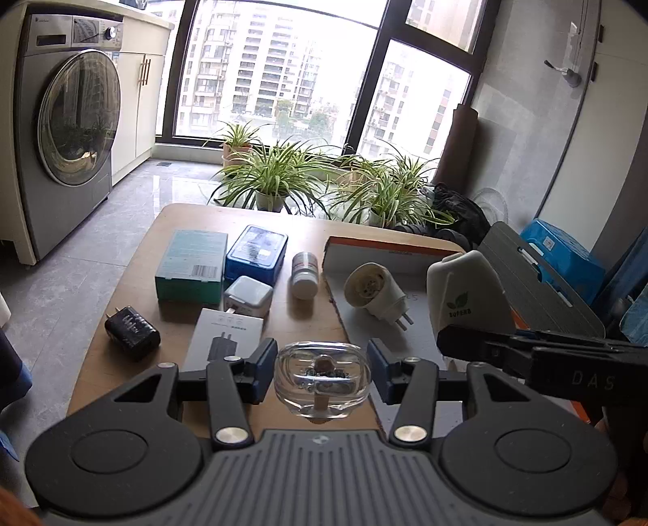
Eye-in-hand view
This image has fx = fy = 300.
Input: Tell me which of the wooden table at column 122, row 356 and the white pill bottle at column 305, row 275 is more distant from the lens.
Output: the white pill bottle
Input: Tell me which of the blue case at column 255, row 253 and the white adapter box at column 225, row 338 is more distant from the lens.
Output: the blue case
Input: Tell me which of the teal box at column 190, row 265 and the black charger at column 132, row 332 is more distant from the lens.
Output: the teal box
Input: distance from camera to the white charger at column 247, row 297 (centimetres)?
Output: Depth: 28.1 centimetres.
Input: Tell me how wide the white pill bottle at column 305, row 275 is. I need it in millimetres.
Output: It's about 31 millimetres across.
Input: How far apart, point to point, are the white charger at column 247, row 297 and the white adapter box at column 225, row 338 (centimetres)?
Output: approx 5.4 centimetres
